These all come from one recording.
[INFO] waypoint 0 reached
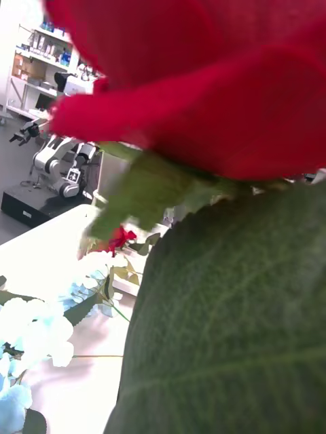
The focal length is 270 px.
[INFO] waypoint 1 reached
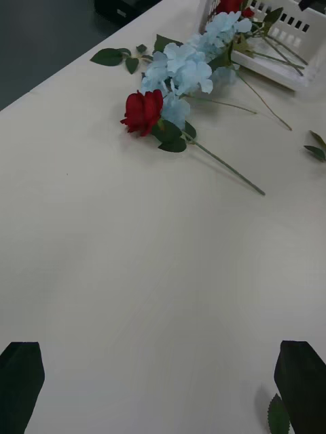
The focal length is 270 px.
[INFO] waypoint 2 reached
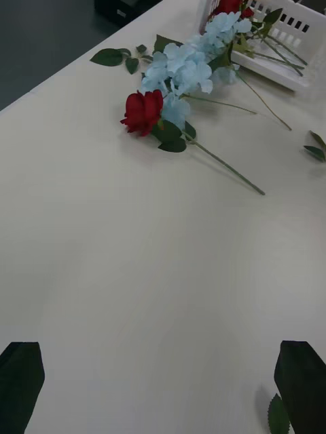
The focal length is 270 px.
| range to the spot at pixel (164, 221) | 1.4 feet. |
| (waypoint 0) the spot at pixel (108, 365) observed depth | 1.5 feet. |
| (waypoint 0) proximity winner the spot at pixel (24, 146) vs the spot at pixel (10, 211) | The spot at pixel (10, 211). |
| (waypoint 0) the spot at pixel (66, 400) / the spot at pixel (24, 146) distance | 14.9 feet. |
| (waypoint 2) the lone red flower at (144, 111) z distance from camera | 1.5 feet. |
